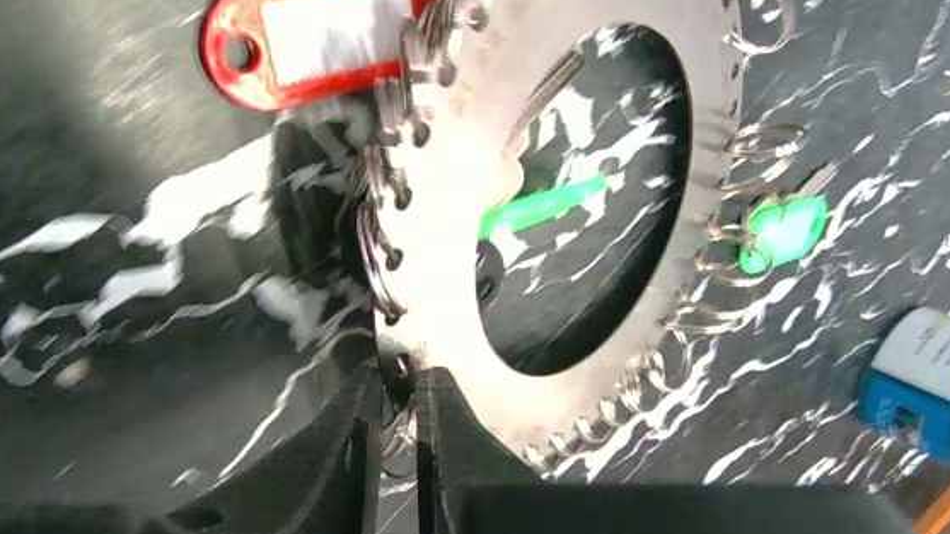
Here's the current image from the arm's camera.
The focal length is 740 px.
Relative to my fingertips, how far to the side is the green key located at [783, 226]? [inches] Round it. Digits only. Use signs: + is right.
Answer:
+5
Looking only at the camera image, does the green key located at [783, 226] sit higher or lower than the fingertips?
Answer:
higher
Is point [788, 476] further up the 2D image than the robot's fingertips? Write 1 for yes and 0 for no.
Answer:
0
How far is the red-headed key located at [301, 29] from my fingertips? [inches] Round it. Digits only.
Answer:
3
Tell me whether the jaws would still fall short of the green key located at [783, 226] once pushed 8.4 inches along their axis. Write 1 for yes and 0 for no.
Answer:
0
